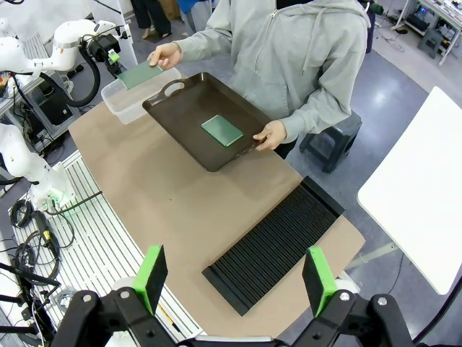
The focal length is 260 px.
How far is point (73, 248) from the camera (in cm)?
91.7
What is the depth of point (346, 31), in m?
0.579
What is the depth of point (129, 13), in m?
2.833
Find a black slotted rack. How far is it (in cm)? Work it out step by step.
Position in the image: (273, 242)
Endpoints: (256, 224), (294, 265)
Apparent size = √((294 − 256)² + (265 − 224)²) = 56 px
True size ≈ 17.8 cm
Distance from the camera = focal length × true size ÷ apparent size = 260 × 17.8 ÷ 56 = 82.6 cm
